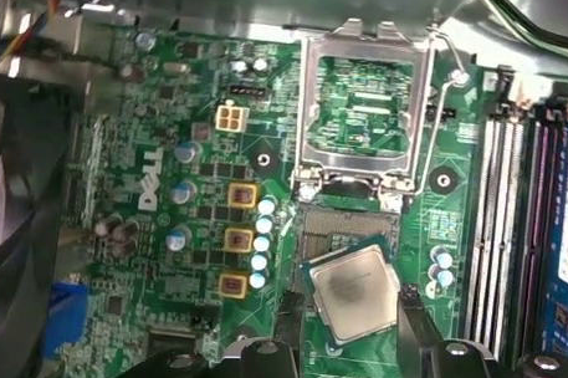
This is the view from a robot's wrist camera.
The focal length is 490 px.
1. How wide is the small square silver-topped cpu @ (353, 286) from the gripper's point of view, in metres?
0.034
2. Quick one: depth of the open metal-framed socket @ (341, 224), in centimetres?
20.3
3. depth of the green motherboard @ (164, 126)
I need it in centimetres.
20.7
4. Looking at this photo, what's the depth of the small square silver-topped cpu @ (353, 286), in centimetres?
19.7
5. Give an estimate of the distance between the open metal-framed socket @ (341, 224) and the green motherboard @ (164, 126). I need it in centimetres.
8.5
